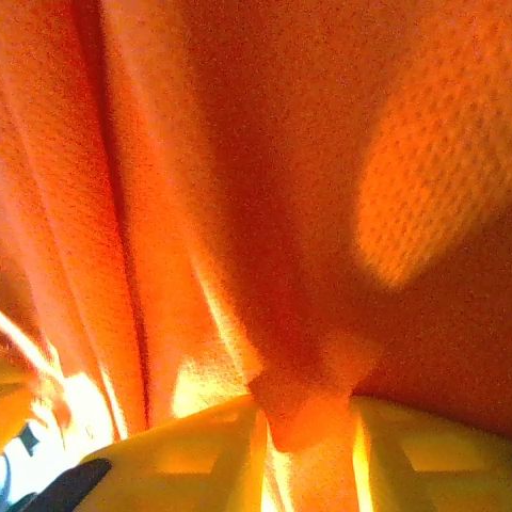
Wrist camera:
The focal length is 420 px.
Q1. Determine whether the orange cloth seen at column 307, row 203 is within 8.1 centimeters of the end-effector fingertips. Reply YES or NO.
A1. YES

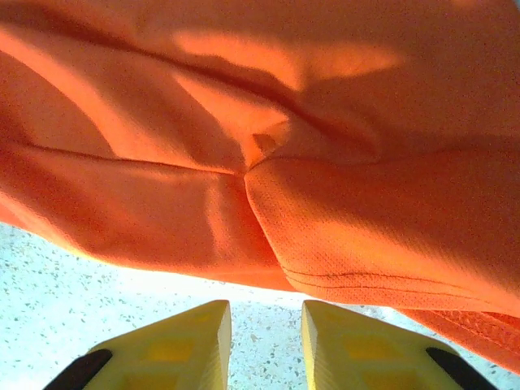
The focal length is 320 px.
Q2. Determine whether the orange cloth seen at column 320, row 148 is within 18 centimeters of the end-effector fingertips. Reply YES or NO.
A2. YES

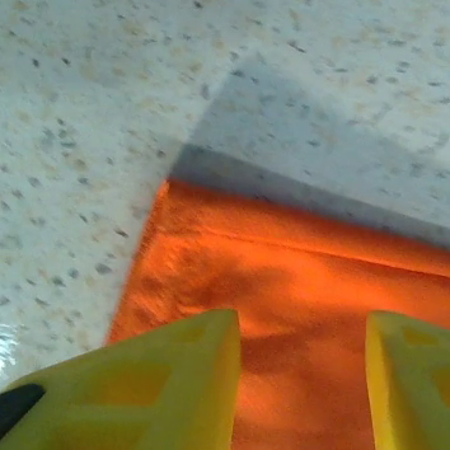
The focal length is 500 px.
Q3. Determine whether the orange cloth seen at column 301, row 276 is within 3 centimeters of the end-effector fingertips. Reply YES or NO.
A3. NO

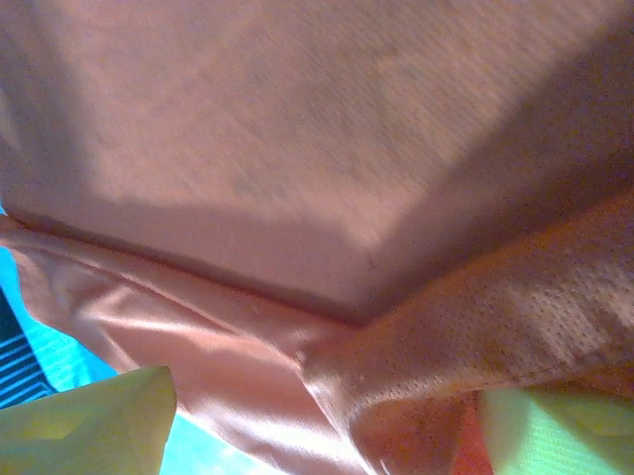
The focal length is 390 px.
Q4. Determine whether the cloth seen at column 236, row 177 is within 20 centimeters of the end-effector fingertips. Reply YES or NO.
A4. YES

